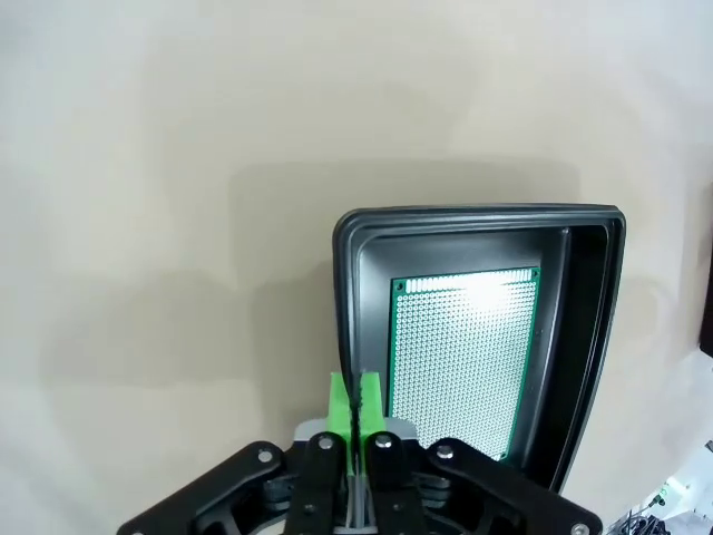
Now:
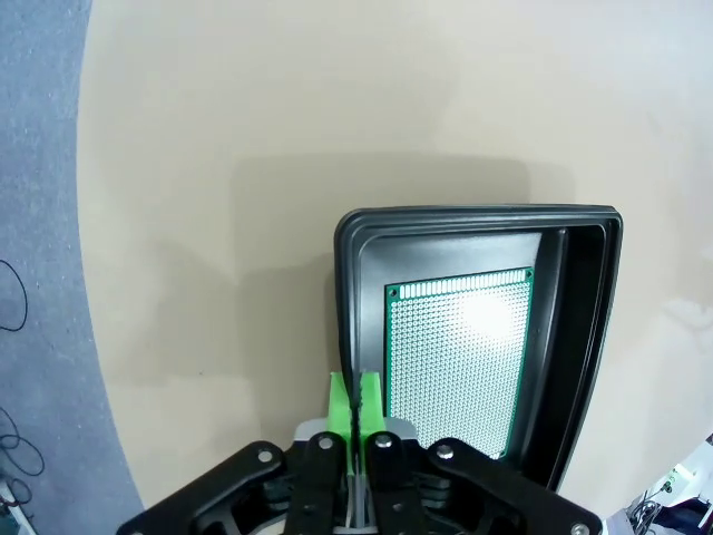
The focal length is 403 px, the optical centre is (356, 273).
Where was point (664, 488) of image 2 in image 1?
[656, 502]
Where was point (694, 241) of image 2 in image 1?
hidden
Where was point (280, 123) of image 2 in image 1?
out of view
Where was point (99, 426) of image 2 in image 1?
hidden
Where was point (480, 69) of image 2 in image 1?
[36, 165]
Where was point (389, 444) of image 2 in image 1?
on the gripper
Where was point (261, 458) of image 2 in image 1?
on the gripper
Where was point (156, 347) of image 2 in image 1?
out of view
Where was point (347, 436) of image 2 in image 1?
on the gripper
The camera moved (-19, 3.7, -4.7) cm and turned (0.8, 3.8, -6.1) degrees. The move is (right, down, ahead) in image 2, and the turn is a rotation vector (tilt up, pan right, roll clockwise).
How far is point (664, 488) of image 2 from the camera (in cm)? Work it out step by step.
Match in image 1: (656, 502)
Lens distortion: too large to triangulate
Estimated depth ≈ 60.9 cm
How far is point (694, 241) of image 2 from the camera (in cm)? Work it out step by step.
Match in image 1: hidden, so can't triangulate
Estimated depth ≈ 25.8 cm
